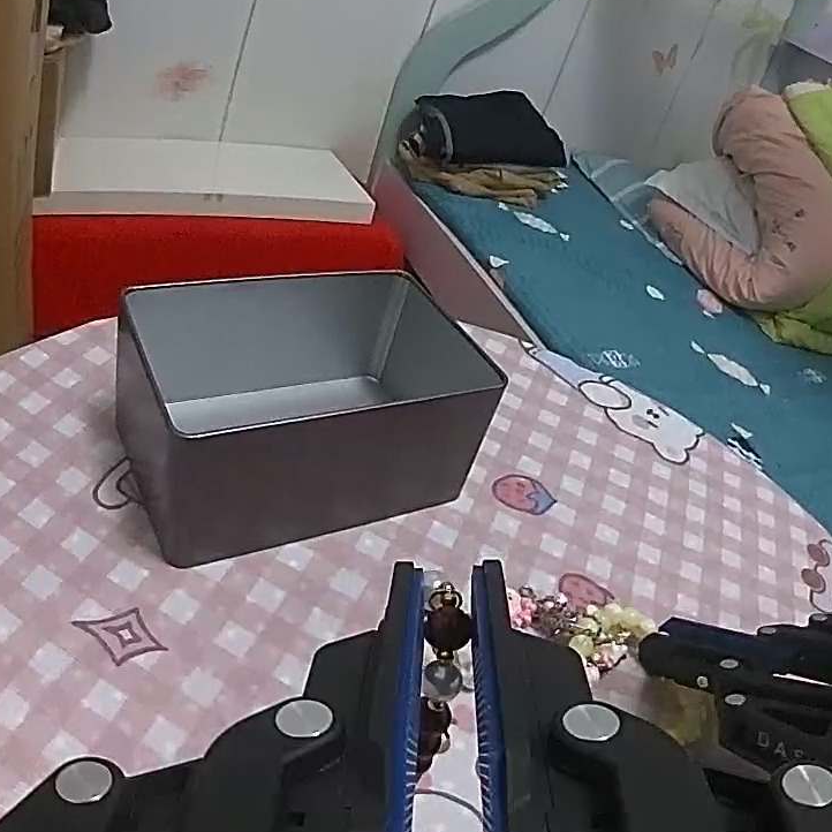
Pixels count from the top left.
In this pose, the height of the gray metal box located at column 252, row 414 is 2.7 inches.
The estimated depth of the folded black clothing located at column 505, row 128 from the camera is 58.6 inches.
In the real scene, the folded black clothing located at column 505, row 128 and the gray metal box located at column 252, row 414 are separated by 52.1 inches, point to point.
